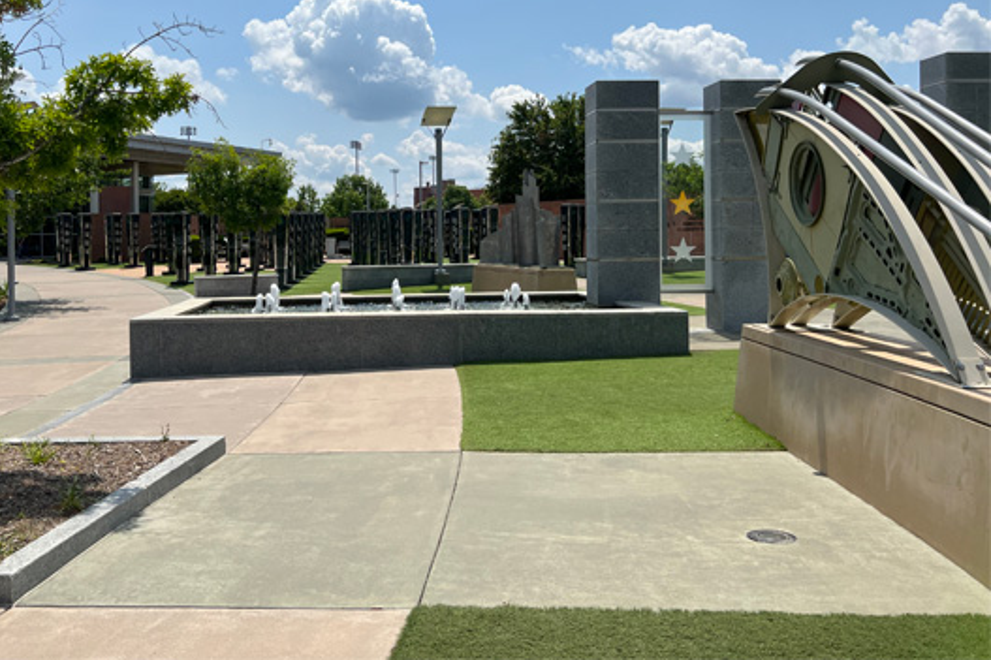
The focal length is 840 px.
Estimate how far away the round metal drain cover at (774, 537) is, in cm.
511.7
